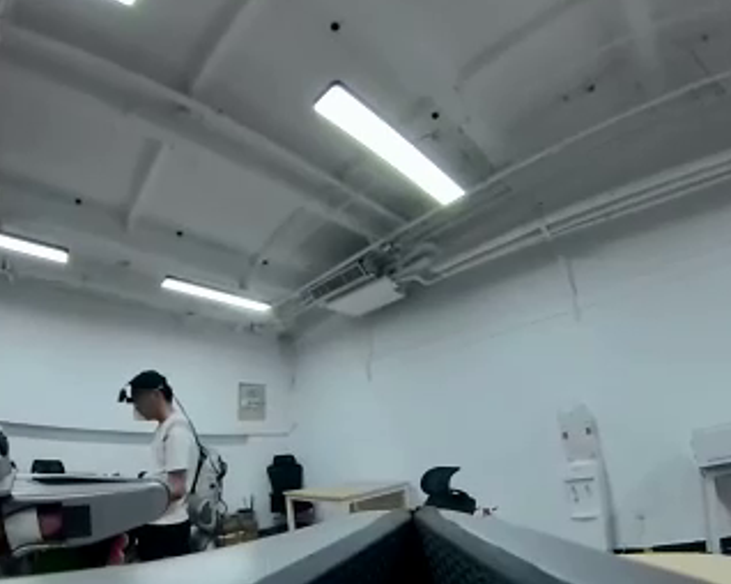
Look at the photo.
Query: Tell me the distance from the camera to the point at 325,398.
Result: 4.60 m
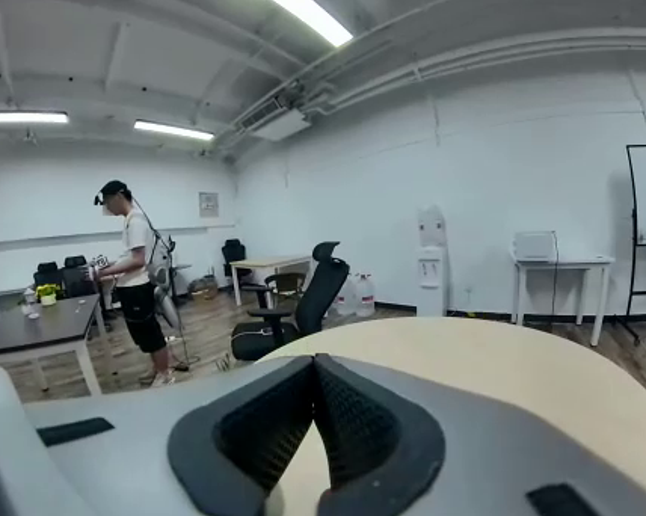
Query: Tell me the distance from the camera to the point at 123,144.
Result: 2.94 m
